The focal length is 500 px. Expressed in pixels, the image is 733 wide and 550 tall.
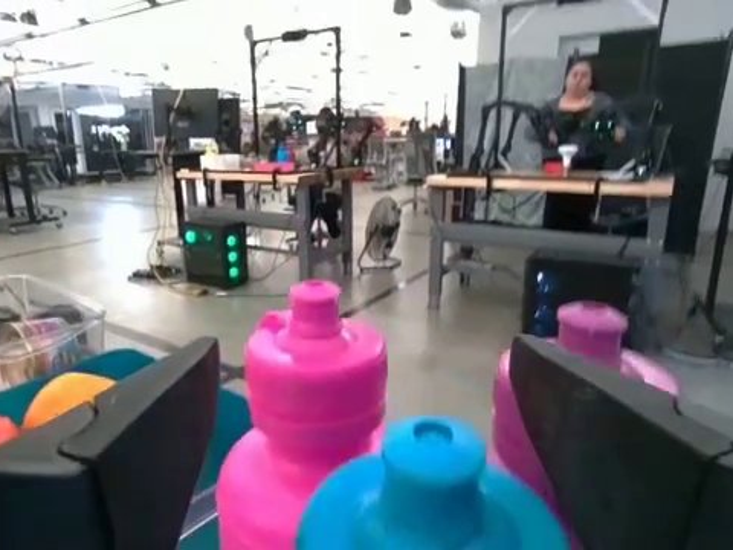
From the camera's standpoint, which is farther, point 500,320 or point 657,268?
point 500,320

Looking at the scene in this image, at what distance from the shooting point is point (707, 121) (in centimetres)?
340.4

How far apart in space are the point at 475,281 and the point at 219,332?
6.157ft

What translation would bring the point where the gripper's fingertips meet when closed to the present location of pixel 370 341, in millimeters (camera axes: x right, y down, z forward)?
(0, 5, 60)

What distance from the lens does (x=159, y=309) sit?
3095mm

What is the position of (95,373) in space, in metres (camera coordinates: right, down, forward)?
(-0.231, 0.084, 0.404)

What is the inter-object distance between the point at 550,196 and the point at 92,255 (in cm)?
383.6

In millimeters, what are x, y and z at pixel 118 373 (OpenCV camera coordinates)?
(-215, 85, 413)

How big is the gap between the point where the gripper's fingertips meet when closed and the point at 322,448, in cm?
6.7

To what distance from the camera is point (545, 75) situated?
149.18 inches

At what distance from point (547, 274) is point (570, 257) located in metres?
0.138

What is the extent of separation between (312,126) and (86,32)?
3487mm

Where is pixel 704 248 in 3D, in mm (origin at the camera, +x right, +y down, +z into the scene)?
(2469, -197, 3843)

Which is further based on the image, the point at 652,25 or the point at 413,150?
the point at 413,150

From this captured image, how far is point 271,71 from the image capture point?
15.364ft

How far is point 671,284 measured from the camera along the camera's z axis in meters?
3.015

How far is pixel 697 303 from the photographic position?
291.6cm

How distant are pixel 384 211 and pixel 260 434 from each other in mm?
3981

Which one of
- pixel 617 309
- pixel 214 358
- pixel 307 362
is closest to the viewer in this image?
pixel 214 358

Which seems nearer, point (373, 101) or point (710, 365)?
point (710, 365)

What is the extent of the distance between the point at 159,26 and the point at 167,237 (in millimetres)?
2518

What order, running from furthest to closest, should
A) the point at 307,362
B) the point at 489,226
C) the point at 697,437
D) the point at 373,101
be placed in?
1. the point at 373,101
2. the point at 489,226
3. the point at 307,362
4. the point at 697,437

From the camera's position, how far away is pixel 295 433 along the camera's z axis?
160 mm

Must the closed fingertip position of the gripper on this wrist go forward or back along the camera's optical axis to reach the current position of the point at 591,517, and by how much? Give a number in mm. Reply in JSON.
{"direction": "back", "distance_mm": 25}

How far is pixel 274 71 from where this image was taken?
15.400ft

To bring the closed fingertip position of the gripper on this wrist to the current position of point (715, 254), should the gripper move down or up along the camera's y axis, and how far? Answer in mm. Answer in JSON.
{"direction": "up", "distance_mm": 130}

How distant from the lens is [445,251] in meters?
3.422
